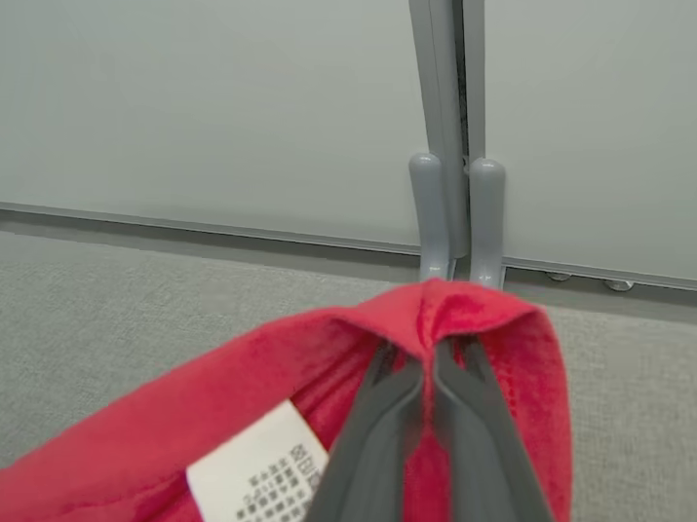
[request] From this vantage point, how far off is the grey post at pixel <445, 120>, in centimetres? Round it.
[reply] 47 cm.
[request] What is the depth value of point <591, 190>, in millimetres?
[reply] 469 mm.
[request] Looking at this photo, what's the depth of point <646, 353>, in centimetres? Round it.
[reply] 22 cm.
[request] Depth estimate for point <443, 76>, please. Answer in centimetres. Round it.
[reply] 43 cm.
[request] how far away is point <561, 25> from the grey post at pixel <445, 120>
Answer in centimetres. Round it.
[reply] 14 cm.
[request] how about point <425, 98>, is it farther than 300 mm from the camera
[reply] Yes.
